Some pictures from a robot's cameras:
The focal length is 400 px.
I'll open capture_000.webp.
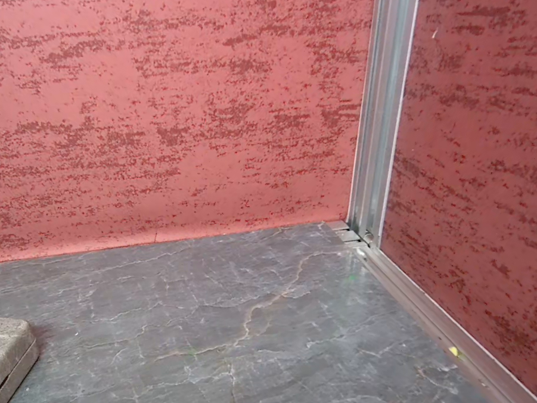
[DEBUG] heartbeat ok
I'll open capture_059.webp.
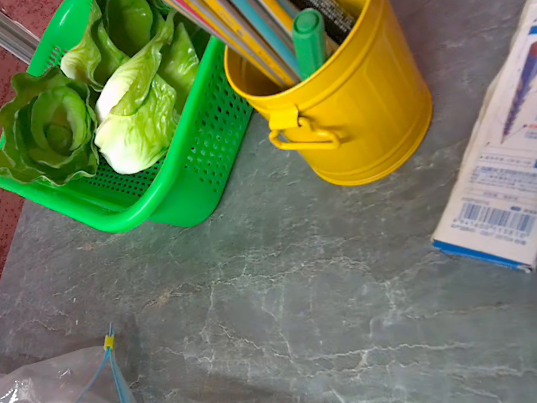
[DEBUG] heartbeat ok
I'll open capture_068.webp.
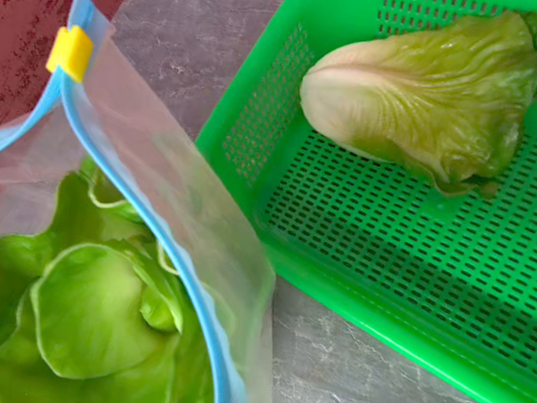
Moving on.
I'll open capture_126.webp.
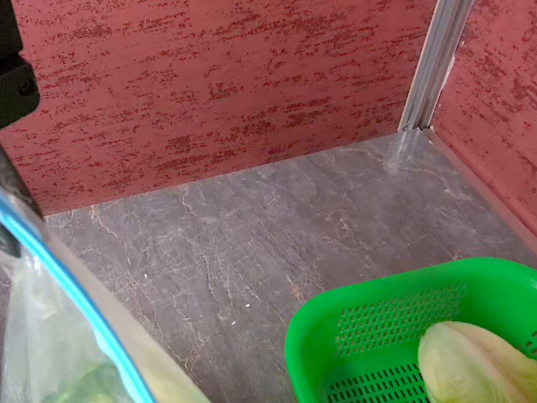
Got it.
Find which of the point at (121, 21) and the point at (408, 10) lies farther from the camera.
The point at (408, 10)
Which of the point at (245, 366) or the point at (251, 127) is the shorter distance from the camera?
The point at (245, 366)
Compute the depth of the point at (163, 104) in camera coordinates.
~60.3 cm
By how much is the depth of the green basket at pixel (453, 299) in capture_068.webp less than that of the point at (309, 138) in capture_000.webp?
16.4 cm
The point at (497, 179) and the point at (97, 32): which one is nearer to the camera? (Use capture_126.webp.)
The point at (97, 32)
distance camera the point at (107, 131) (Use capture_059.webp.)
~38.8 cm
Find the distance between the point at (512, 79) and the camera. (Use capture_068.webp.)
~30.7 cm
